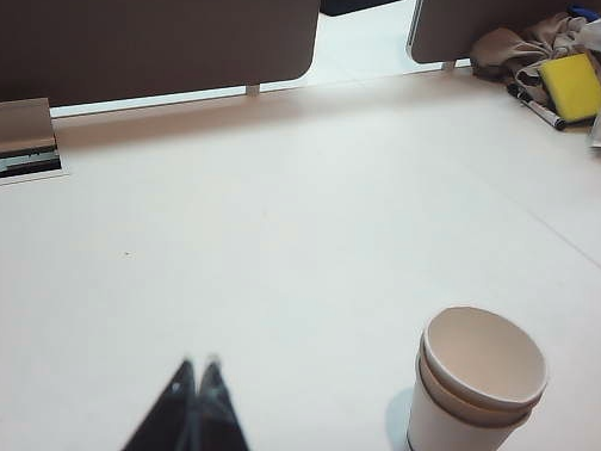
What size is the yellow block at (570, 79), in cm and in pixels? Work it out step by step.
Physical size ≈ 10.2 cm
Edge pixels: (561, 58), (587, 117)
Size in pixels = √((587 − 561)² + (117 − 58)²) = 64 px
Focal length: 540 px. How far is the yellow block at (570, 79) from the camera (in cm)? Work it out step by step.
Depth = focal length × physical size ÷ size in pixels = 540 × 10.2 ÷ 64 = 86.1 cm
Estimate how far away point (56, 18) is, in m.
0.706
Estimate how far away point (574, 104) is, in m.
0.847
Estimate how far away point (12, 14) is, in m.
0.684
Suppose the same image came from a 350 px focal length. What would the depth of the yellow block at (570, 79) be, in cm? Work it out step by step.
Depth = focal length × physical size ÷ size in pixels = 350 × 10.2 ÷ 64 = 55.8 cm
